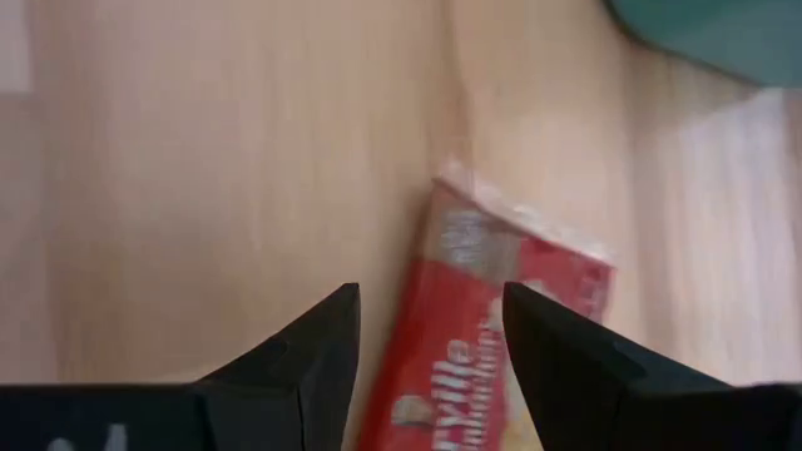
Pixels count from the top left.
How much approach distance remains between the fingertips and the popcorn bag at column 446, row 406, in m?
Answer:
0.016 m
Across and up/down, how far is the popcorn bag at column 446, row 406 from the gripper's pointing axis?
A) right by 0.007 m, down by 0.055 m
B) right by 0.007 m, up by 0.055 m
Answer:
A)
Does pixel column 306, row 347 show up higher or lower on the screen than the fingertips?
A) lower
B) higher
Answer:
A)
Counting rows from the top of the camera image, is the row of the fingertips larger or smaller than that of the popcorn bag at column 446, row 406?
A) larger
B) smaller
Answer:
B)
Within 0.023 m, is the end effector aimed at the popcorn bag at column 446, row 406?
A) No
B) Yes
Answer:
A)
